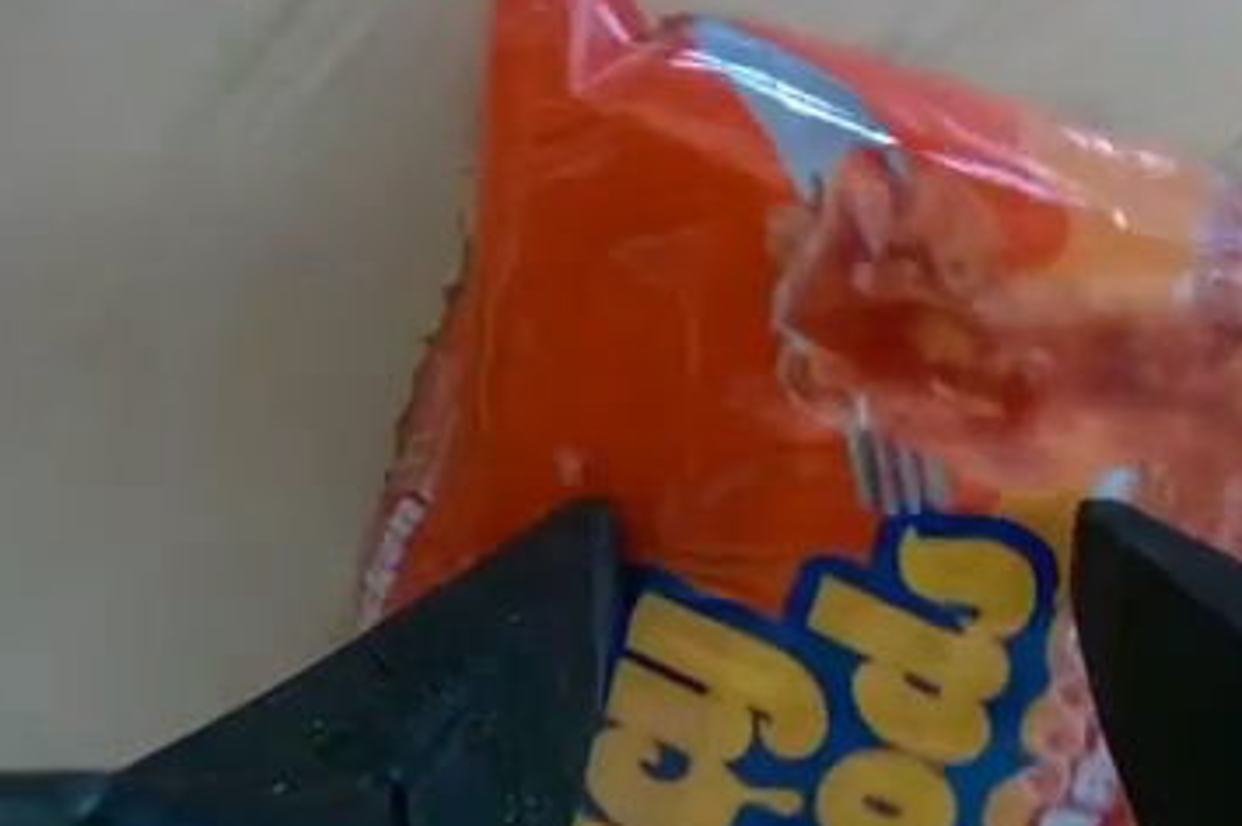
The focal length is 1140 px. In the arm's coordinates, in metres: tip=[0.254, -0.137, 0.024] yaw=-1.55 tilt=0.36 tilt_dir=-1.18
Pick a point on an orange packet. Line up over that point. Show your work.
Orange packet: at (1005, 404)
Spot straight below the gripper: (835, 542)
Offset right in the image ≈ 0.014 m
Offset up in the image ≈ 0.014 m
Image right, in the arm's axes = (cos(yaw), sin(yaw)) = (cos(-1.55), sin(-1.55)) = (0.021, -1.000)
Image up, in the arm's axes = (-sin(yaw), cos(yaw)) = (1.000, 0.021)
Move = offset right * image right + offset up * image up = 0.014 * (0.021, -1.000) + 0.014 * (1.000, 0.021) = (0.014, -0.014) m
Target = tip + move = (0.254, -0.137) + (0.014, -0.014) = (0.268, -0.151) m
Distance to move = sqrt(0.014^2 + (-0.014)^2) = 0.01980 m
Lined up already (within 0.02 m)? 0.01980 < 0.02, so yes
